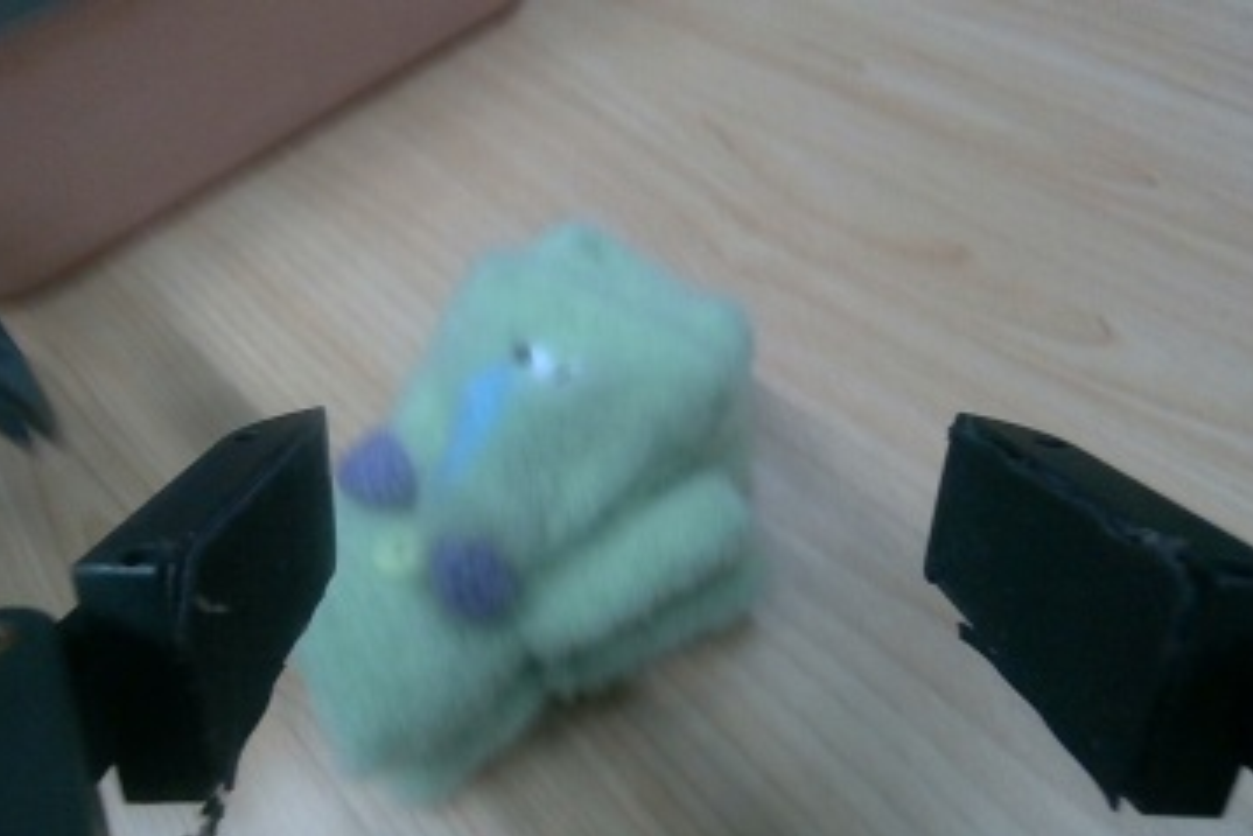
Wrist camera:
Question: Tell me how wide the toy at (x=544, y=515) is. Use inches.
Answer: 3.0

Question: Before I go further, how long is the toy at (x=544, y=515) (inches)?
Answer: 4.5

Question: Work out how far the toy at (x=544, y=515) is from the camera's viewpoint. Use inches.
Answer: 5.6

